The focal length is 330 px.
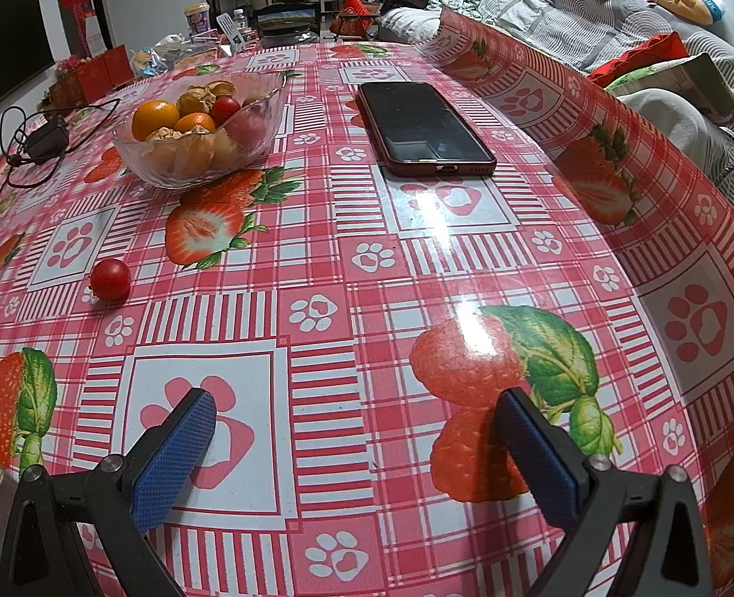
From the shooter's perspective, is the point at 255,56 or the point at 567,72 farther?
the point at 255,56

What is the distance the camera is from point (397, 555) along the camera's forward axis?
0.266ft

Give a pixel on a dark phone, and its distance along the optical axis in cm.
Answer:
[425, 129], 20.9 cm

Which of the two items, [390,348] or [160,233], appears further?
[160,233]

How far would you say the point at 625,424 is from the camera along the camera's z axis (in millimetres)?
101

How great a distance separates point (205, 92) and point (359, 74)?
20.4 centimetres

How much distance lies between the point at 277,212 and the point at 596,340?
0.17 m

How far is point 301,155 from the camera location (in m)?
0.20

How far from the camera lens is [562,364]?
0.12 metres

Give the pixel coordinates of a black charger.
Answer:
(47, 141)

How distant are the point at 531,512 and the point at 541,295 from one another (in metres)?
0.10

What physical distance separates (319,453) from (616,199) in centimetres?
22.5

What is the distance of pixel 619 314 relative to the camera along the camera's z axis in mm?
133

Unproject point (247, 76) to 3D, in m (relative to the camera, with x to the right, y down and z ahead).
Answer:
(-0.090, -0.171, 0.200)

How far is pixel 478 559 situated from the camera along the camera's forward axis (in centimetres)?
7.9

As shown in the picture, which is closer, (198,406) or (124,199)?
(198,406)

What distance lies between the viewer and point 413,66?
34.0cm

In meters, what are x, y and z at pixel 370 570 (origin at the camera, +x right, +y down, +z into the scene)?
(0.002, 0.085, 0.078)

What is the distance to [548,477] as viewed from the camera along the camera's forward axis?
6.9 centimetres
